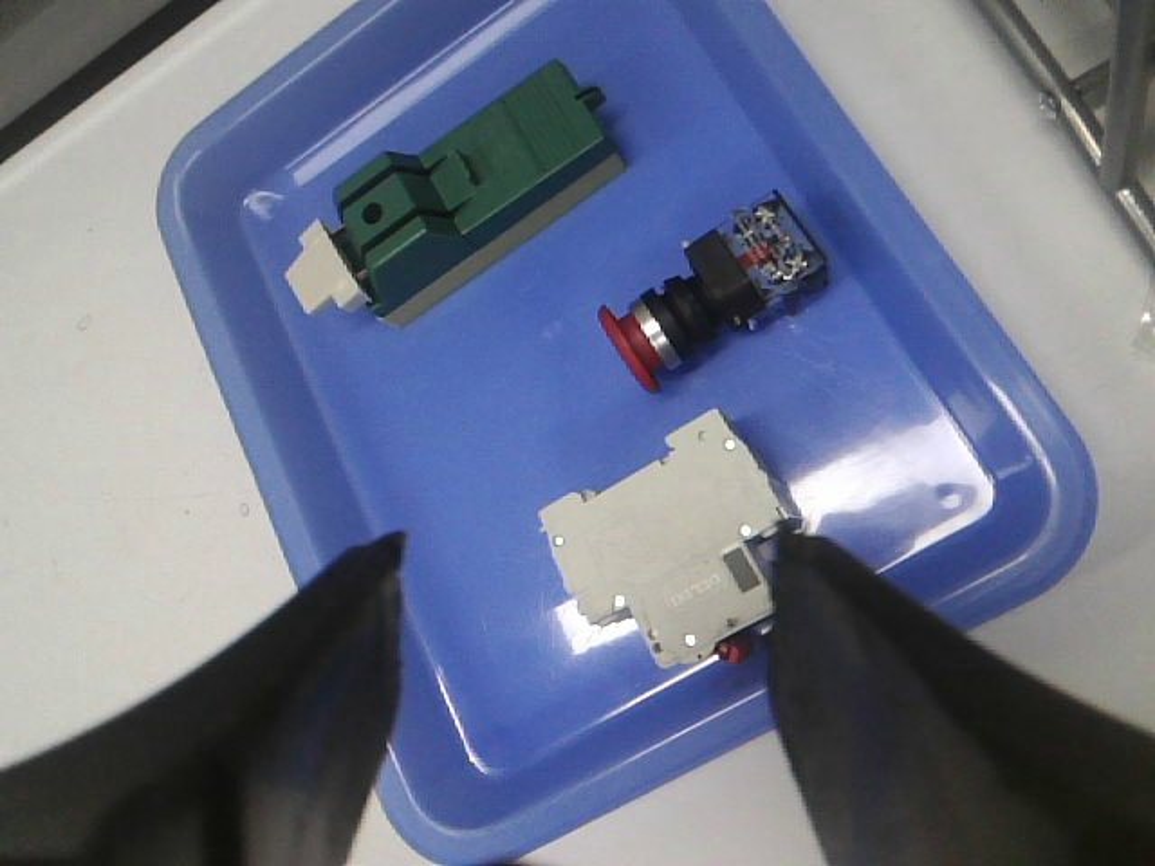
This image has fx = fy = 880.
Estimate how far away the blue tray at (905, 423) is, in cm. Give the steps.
Physical size ≈ 26.1 cm
Opposite edges: (271, 513), (902, 197)
Size in the image = √((902 − 271)² + (513 − 197)²) = 706 px
Distance = focal length × physical size / size in the image = 880 × 26.1 / 706 = 32.5 cm
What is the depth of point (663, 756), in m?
0.290
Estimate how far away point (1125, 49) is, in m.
0.231
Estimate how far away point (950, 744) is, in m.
0.075
